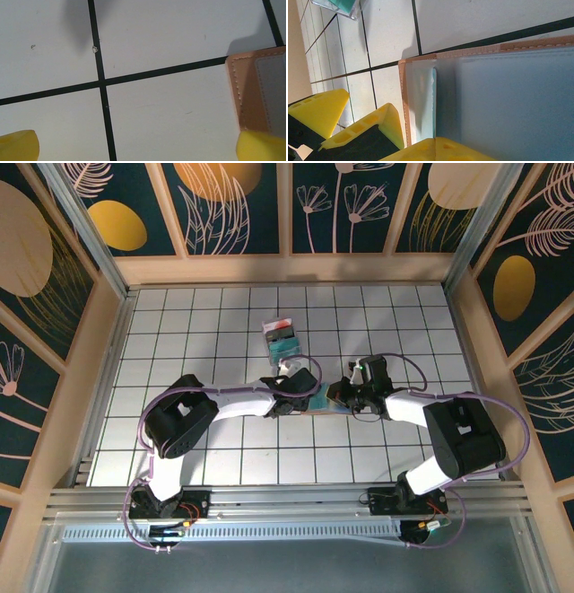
Getting the TCP in line with the card holder near (263, 92) takes 66 millimeters right and 15 millimeters up.
The along-axis distance from the fingertips to the card holder near (263, 92) works out to 19 millimeters.
